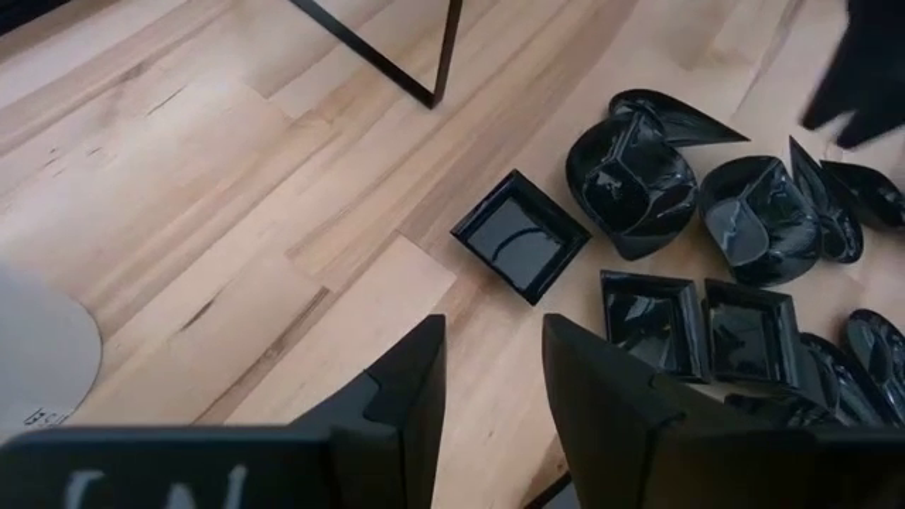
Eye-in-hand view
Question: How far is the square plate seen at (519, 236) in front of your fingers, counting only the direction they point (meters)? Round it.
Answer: 0.16

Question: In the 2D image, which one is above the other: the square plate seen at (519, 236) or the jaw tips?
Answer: the square plate seen at (519, 236)

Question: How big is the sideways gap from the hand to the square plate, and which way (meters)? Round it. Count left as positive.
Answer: -0.03

